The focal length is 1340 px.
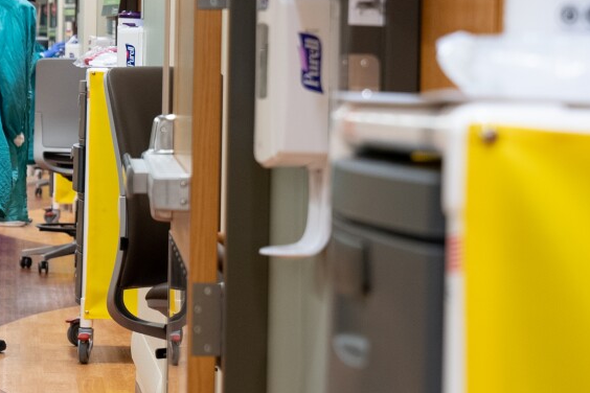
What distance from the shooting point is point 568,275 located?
838 mm

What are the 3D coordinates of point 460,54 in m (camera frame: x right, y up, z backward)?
(0.12, 0.10, -0.94)

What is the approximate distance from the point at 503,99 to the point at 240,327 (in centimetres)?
126

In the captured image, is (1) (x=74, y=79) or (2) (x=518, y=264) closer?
(2) (x=518, y=264)

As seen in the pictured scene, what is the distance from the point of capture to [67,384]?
4954 millimetres

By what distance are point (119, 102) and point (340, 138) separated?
106 inches

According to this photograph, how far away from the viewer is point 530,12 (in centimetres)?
100

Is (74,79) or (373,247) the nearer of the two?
(373,247)

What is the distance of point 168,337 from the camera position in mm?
2604

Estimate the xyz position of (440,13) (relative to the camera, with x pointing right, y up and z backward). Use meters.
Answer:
(0.20, 0.25, -1.81)

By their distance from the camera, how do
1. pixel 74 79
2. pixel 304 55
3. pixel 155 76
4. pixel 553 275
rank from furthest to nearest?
pixel 74 79, pixel 155 76, pixel 304 55, pixel 553 275

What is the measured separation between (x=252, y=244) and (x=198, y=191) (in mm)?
120

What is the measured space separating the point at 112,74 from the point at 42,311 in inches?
110

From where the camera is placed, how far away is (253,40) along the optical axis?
6.76 feet

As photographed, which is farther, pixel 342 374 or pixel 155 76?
pixel 155 76

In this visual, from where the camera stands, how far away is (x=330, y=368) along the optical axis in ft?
3.54

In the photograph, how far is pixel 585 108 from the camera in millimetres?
870

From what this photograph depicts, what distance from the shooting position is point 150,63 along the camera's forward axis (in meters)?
4.53

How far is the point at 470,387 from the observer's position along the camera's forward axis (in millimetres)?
855

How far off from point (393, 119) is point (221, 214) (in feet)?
4.29

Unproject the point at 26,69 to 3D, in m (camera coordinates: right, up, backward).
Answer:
(-1.07, 0.51, -5.32)

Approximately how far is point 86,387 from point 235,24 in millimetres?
3109

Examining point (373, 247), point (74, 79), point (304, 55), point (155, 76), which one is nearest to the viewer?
point (373, 247)
